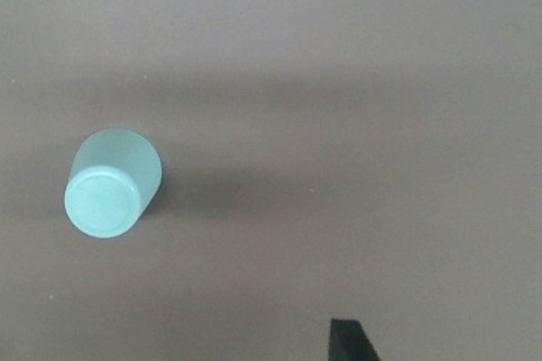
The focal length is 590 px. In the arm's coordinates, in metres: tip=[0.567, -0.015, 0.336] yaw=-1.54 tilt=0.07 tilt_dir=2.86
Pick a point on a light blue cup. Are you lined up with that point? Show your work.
Light blue cup: pixel (115, 171)
Where the gripper would land: (193, 117)
Offset right in the picture ≈ -0.054 m
Offset up in the picture ≈ -0.024 m
Picture right, in the arm's axes = (cos(yaw), sin(yaw)) = (cos(-1.54), sin(-1.54)) = (0.031, -1.000)
Picture up, in the arm's axes = (-sin(yaw), cos(yaw)) = (1.000, 0.031)
Move = offset right × picture right + offset up × picture up = -0.054 × (0.031, -1.000) + (-0.024) × (1.000, 0.031) = (-0.026, 0.053) m
New position = tip + move = (0.567, -0.015) + (-0.026, 0.053) = (0.541, 0.038) m
Length of the move = √((-0.026)² + 0.053²) = 0.059 m
Lined up (within 0.02 m)? 0.059 ≥ 0.02, so no
